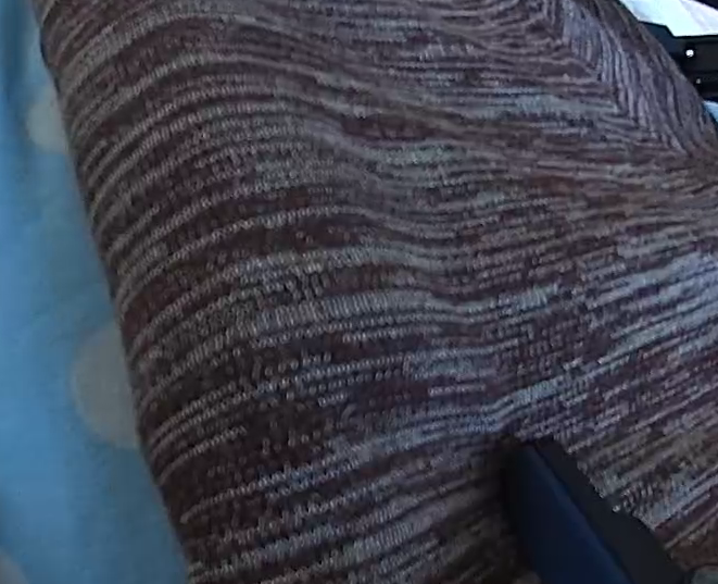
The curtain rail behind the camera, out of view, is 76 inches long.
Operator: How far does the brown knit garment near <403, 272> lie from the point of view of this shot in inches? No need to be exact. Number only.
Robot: 4
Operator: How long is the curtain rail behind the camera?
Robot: The curtain rail is 76 inches long.
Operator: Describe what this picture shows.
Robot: A brown and grey streaked knit fabric item lies on a light blue surface with pale spots, with a dark gripper finger reaching in from the bottom edge.
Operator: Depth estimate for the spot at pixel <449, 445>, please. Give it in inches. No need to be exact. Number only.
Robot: 4
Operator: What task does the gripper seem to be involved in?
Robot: Handling a knit fabric item
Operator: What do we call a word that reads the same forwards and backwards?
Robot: A word that reads the same in both directions is called a palindrome.
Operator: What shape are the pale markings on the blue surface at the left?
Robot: Round spots
